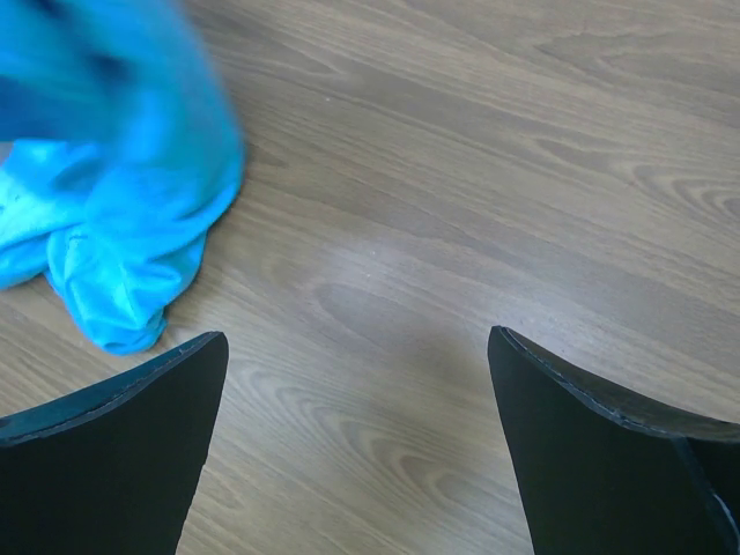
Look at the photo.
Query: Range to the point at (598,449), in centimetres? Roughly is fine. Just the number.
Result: 8
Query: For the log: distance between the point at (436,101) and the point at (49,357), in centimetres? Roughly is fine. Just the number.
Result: 33
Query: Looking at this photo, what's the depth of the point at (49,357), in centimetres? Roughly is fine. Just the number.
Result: 33
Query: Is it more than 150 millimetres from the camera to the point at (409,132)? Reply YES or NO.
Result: YES
